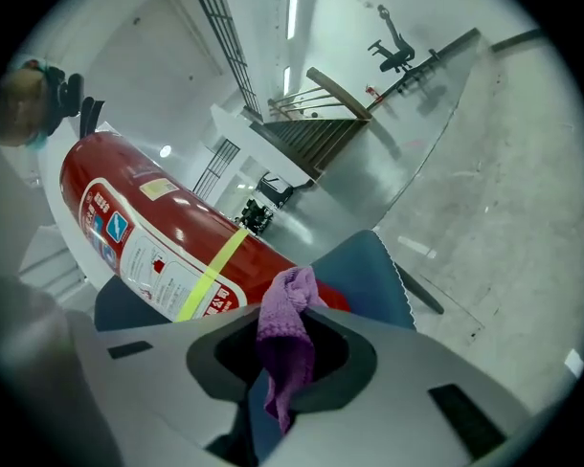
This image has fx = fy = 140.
Locate the purple cloth with one point. It may not be in the frame, in which case answer "null".
(287, 329)

Does point (259, 224) appear deeper in the image than point (219, 167)? Write 1 for yes and 0 for no.
0

Less than 1.2 m between the lens and point (312, 148)? Write 1 for yes and 0 for no.
0

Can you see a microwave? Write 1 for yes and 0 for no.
0

